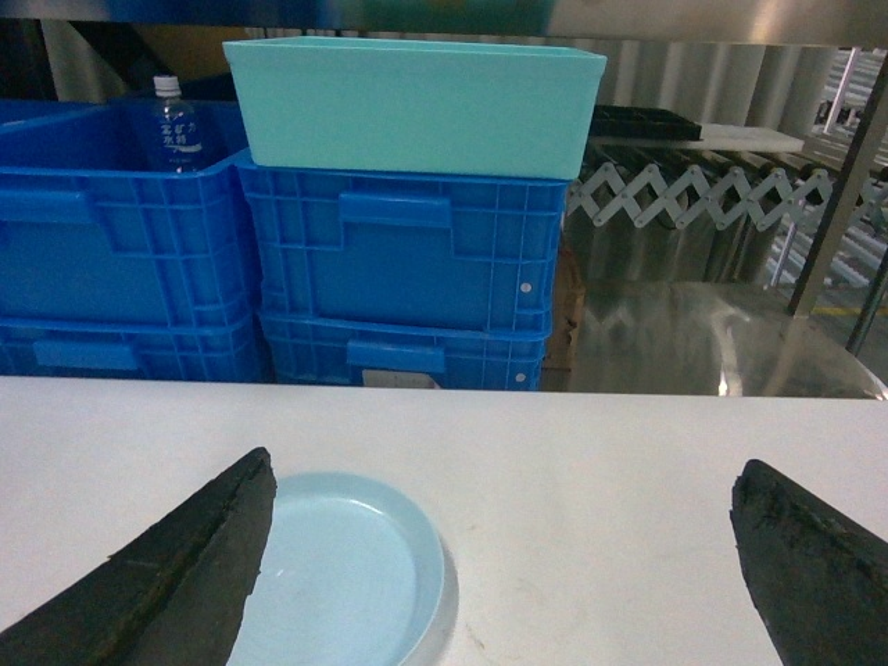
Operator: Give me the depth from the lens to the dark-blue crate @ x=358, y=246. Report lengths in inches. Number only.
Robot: 21
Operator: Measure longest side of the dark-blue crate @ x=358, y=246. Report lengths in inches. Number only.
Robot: 12
